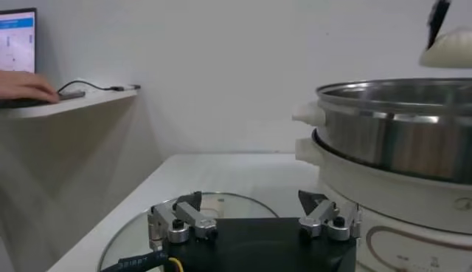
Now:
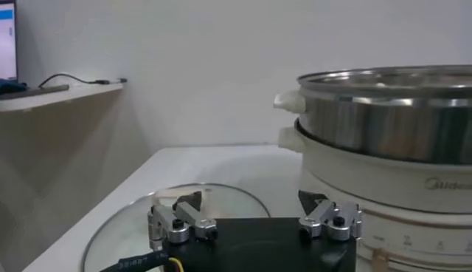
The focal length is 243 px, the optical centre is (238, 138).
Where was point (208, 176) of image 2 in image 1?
[221, 184]
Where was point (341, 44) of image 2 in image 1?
[356, 53]
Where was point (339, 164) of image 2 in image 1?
[361, 179]
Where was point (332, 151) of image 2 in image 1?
[354, 167]
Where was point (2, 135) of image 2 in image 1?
[18, 139]
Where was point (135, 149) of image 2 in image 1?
[146, 155]
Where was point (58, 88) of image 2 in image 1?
[75, 95]
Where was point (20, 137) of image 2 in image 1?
[35, 141]
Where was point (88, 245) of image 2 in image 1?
[103, 254]
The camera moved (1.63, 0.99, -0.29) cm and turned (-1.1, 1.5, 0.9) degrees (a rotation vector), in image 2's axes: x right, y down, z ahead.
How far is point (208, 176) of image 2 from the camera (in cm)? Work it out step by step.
Same point in image 1: (221, 184)
Lens distortion: small
Without the rotation = (221, 184) rotated by (1.1, -1.5, -0.9) degrees = (215, 180)
Disparity in x = 215 - 208 = 7 px, too small to triangulate
Depth ≈ 56.1 cm
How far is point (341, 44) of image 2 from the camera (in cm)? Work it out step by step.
Same point in image 1: (356, 53)
Lens distortion: small
Without the rotation = (356, 53) rotated by (1.1, -1.5, -0.9) degrees = (348, 47)
Disparity in x = 348 - 341 = 7 px, too small to triangulate
Depth ≈ 63.7 cm
